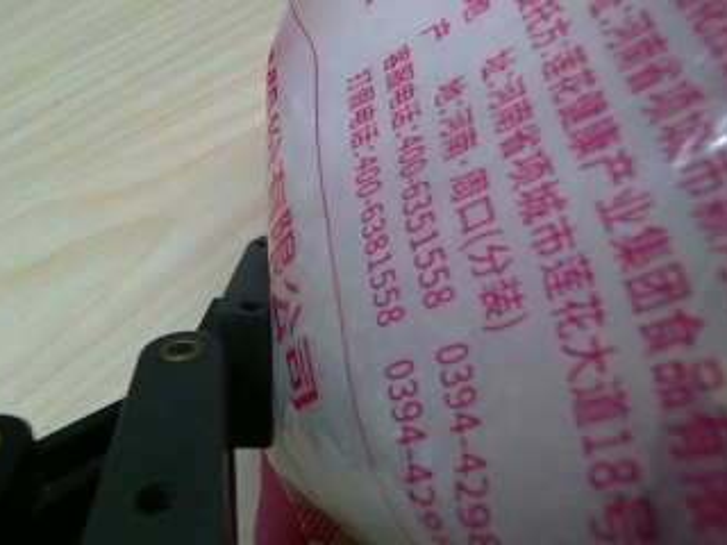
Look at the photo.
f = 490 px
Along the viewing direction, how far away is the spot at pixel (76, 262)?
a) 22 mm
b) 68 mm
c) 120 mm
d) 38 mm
c
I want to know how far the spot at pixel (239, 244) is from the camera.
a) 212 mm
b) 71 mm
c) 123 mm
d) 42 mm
c
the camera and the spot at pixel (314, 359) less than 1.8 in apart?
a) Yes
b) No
b
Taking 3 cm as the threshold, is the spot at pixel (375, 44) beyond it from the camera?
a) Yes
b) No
a
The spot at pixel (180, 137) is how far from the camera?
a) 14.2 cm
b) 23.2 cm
a
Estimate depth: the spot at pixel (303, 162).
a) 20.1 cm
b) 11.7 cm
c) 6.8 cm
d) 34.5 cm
c
